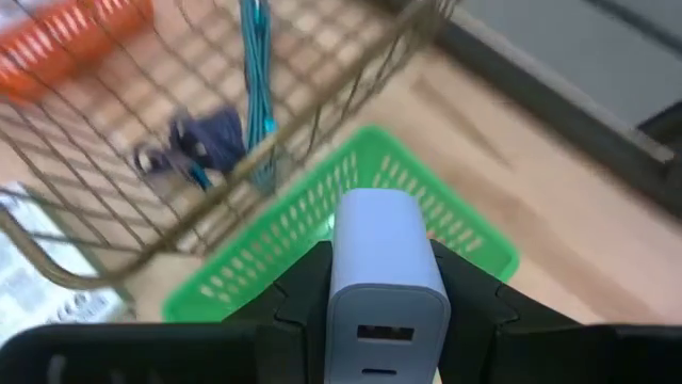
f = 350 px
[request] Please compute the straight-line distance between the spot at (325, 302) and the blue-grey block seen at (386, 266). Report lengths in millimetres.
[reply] approximately 16 mm
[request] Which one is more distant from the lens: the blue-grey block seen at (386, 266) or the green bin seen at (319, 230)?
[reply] the green bin
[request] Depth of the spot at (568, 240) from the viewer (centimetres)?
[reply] approximately 23.6 cm
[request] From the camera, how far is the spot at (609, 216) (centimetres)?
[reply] approximately 24.0 cm
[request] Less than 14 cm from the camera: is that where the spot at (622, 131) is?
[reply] no
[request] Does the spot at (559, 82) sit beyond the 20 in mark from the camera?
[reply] no
